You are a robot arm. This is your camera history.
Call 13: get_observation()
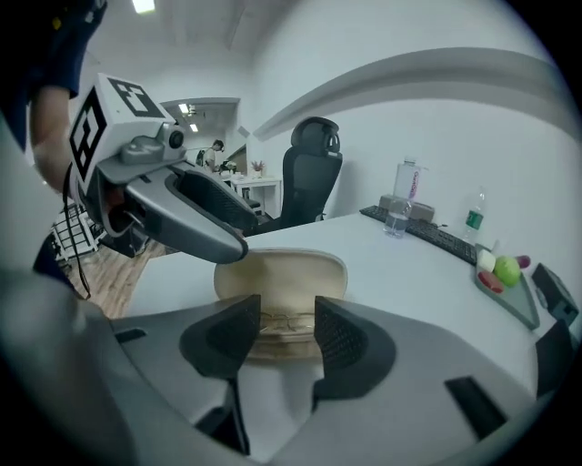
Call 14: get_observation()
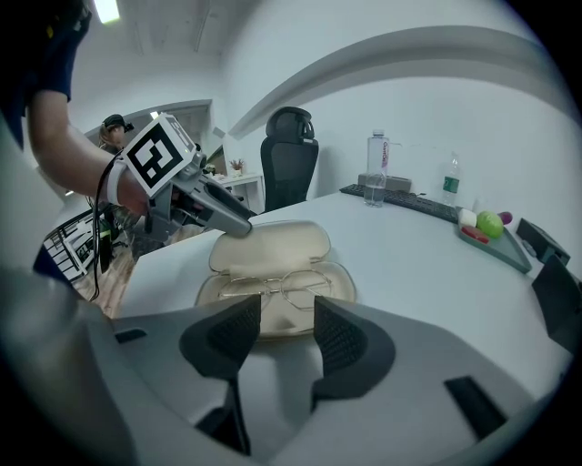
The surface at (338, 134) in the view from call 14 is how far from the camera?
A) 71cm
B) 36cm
A
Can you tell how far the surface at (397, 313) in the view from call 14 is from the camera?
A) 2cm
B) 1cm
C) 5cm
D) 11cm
D
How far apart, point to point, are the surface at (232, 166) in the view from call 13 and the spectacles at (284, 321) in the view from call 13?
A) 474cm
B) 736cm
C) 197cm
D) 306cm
D
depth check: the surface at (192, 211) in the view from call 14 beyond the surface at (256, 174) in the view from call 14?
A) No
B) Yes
A
